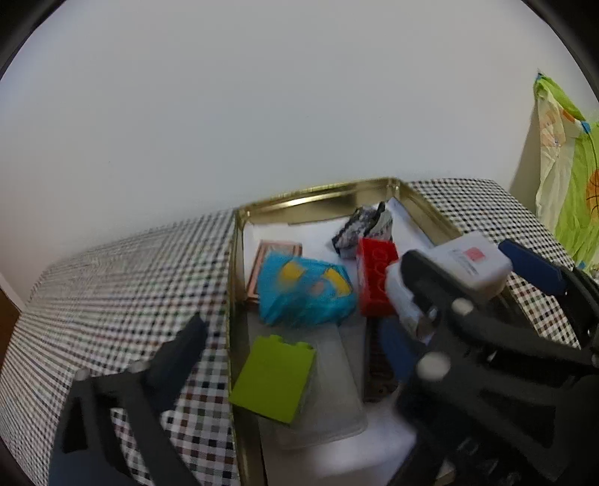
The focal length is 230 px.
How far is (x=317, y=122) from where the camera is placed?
0.271 metres

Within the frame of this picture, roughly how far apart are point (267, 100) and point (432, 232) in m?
0.253

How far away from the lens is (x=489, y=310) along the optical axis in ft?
0.204

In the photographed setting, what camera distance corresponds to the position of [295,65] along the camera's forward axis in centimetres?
21.3

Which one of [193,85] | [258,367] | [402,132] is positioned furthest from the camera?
[402,132]

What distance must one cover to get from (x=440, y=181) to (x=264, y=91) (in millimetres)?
330

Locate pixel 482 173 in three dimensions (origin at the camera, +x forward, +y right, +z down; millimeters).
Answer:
(339, 386, -163)

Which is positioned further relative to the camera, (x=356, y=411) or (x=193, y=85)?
(x=193, y=85)

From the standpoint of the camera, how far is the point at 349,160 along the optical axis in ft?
1.035

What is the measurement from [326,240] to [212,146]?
0.198m

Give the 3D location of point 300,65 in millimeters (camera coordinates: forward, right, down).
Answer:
(213, 5, -230)

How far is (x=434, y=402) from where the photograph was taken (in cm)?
4.3

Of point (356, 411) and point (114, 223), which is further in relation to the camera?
point (114, 223)

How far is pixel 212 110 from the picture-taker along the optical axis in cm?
24.1

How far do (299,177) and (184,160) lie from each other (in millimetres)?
172

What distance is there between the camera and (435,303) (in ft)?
0.264

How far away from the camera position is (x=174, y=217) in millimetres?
345

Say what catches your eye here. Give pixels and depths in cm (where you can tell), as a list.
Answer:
- crumpled blue packet [307,295]: 17.9 cm
- gold tin [239,299]: 20.7 cm
- checked tablecloth [112,299]: 24.9 cm
- black-and-white patterned pouch [359,228]: 23.4 cm
- lime-green block [273,378]: 11.6 cm
- red brick [376,280]
